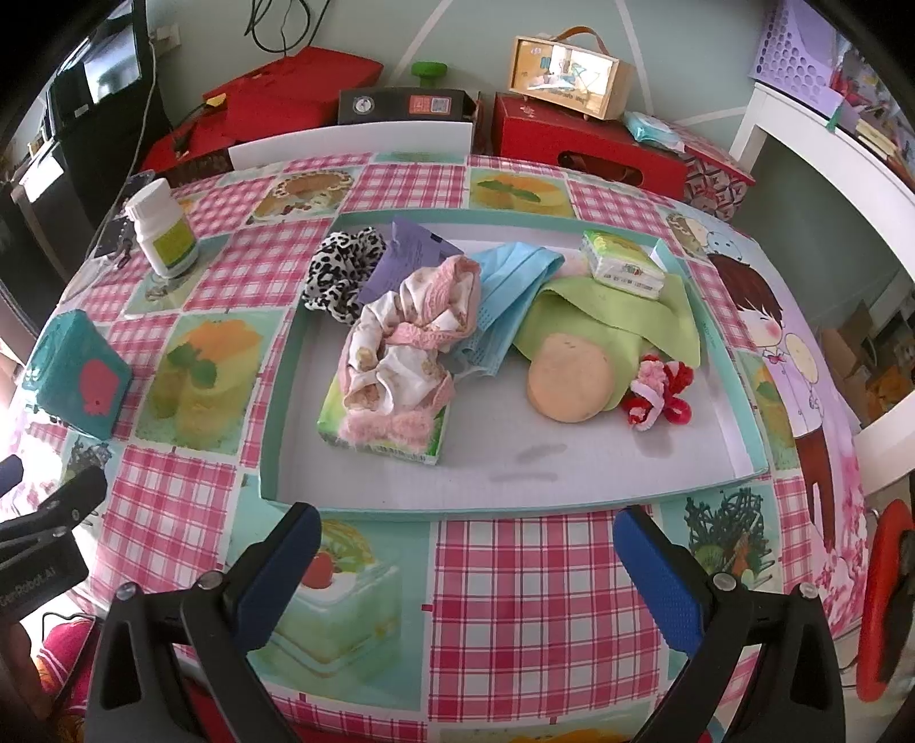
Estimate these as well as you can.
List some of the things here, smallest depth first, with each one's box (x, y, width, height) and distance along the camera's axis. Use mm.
1. green tissue pack: [317, 375, 132, 90], 169 mm
2. beige round sponge: [527, 333, 87, 90], 184 mm
3. shallow white tray: [262, 220, 504, 297], 189 mm
4. blue face mask: [443, 242, 121, 136], 190 mm
5. green tissue pack: [582, 229, 84, 70], 192 mm
6. green cloth: [514, 274, 187, 136], 200 mm
7. leopard print scrunchie: [302, 227, 84, 98], 200 mm
8. purple packet: [357, 216, 105, 89], 231 mm

